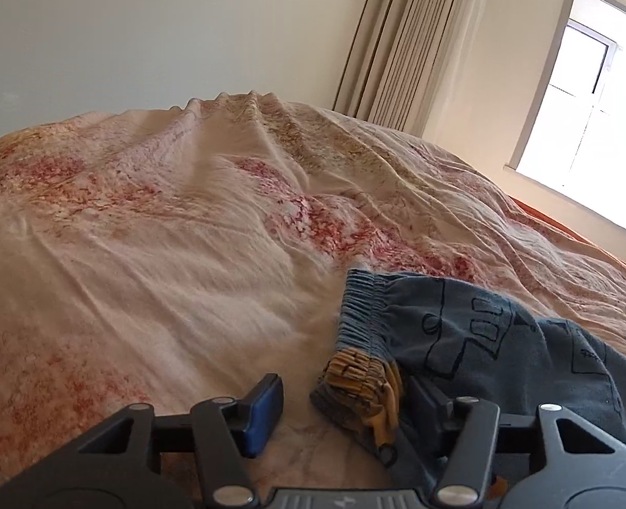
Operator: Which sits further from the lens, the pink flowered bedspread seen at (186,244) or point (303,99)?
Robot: The farther one is point (303,99).
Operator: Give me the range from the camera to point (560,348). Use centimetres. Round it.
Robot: Close to 16 centimetres.
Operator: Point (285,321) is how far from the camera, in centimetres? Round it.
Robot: Roughly 20 centimetres.
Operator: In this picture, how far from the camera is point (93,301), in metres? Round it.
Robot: The camera is 0.14 metres from point (93,301).
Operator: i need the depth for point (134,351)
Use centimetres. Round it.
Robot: 14 centimetres, roughly.
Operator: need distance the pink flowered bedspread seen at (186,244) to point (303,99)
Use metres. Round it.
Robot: Somewhere around 2.30 metres.
